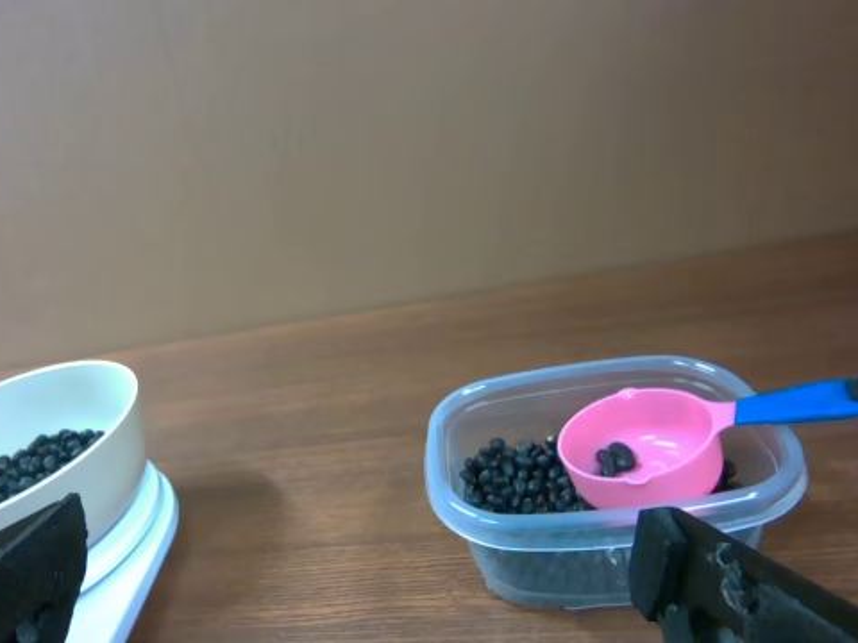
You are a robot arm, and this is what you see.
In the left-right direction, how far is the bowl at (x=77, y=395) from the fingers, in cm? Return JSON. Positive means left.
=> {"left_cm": 20.8}
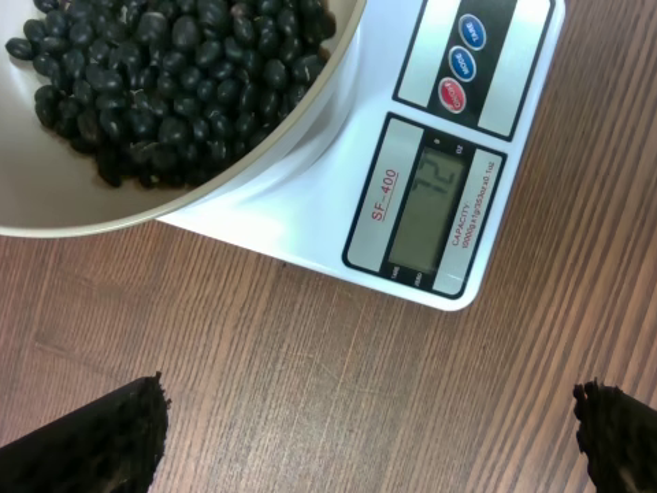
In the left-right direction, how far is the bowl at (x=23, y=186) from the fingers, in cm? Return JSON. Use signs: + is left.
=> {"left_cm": 11.4}
